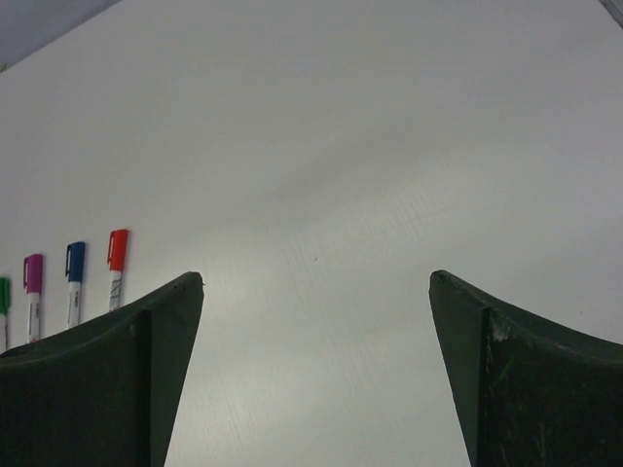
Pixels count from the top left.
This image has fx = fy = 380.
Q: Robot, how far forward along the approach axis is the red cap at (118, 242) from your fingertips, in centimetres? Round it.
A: Around 15 cm forward.
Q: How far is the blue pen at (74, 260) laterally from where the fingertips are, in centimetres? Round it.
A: That's 24 cm left.
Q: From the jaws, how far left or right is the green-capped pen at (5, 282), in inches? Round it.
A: 13 in left, more or less.
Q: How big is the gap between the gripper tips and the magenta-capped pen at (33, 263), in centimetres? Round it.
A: It's 38 cm.
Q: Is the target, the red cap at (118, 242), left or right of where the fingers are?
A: Left for the red cap at (118, 242).
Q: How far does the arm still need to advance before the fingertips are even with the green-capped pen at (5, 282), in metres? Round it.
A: 0.13 m or so.
